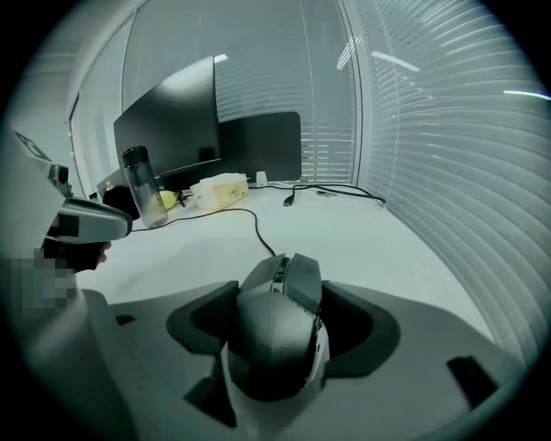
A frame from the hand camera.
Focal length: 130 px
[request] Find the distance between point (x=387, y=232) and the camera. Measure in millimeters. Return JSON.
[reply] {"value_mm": 183}
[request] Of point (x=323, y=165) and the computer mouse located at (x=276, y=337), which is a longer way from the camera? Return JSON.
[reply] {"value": "point (x=323, y=165)"}
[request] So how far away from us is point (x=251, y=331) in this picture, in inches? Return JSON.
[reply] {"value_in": 2.8}
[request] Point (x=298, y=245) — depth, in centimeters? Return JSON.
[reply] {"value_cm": 18.0}
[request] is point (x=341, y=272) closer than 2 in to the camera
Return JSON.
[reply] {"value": false}
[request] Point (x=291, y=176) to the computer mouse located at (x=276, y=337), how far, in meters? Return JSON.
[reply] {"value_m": 0.453}
